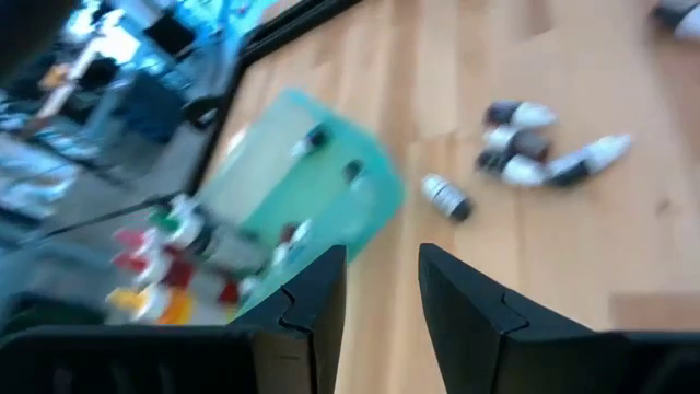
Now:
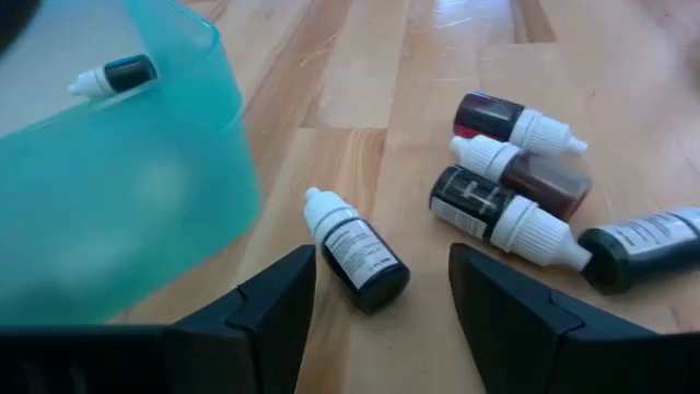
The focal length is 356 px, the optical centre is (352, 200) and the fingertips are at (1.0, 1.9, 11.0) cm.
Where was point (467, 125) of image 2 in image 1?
[493, 121]
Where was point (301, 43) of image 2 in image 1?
[395, 83]
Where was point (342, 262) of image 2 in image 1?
[441, 208]
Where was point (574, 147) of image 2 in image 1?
[544, 122]
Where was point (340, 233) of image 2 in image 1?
[440, 195]
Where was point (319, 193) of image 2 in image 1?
[429, 178]
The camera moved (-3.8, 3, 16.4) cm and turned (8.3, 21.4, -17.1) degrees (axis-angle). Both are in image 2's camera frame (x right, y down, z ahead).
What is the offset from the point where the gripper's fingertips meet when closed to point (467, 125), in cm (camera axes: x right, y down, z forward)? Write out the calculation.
Match in image 1: (493, 121)
Lens distortion: small
Without the rotation = (493, 121) rotated by (-8.3, -21.4, 17.1) degrees = (362, 199)
Parallax in x = 362 - 467 = -105 px
Pixels from centre = 362 - 352 = 10 px
Depth = (focal length × move right - pixels from centre × move ahead) / parallax = (356 × (-3.8) - 10 × 16.4) / (-105) = (-1352.8 - 164) / (-105) = -1516.8 / (-105) = 14.4 cm
Right of the camera = (x - centre x) × depth / focal length = (467 - 352) × 14.4 / 356 = 4.7 cm
Down from the camera = (y - centre y) × depth / focal length = (125 - 200) × 14.4 / 356 = -3.0 cm
From the fingertips = (right, down, depth) - fingertips = (4.7, -3.0, 14.4) - (1.0, 1.9, 11.0) = (3.7, -4.9, 3.4) cm
Is that point where the fingertips would close? no
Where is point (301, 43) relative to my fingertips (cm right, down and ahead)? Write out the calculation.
Match in image 1: (395, 83)
Lens distortion: small
Without the rotation = (395, 83) rotated by (-8.3, -21.4, 17.1) degrees = (287, 134)
Parallax in y = 134 - 43 = 91 px
Pixels from centre = 134 - 200 = -66 px
Depth = (focal length × move down - pixels from centre × move ahead) / parallax = (356 × 3 - (-66) × 16.4) / 91 = (1068 - (-1082.4)) / 91 = 2150.4 / 91 = 23.6 cm
Right of the camera = (x - centre x) × depth / focal length = (301 - 352) × 23.6 / 356 = -3.4 cm
Down from the camera = (y - centre y) × depth / focal length = (43 - 200) × 23.6 / 356 = -10.4 cm
From the fingertips = (right, down, depth) - fingertips = (-3.4, -10.4, 23.6) - (1.0, 1.9, 11.0) = (-4.4, -12.3, 12.6) cm
Is that point where the fingertips would close? no
